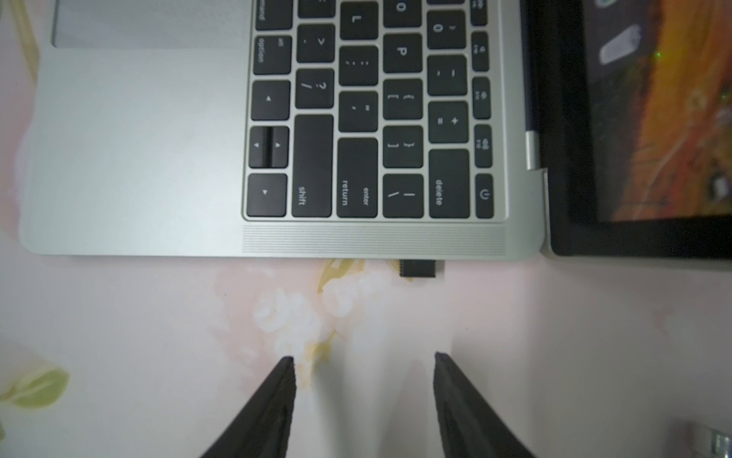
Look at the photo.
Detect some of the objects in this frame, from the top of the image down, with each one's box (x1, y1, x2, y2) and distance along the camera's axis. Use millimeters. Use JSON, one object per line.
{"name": "silver laptop", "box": [20, 0, 732, 260], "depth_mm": 106}
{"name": "silver metal object", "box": [19, 0, 545, 260], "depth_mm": 109}

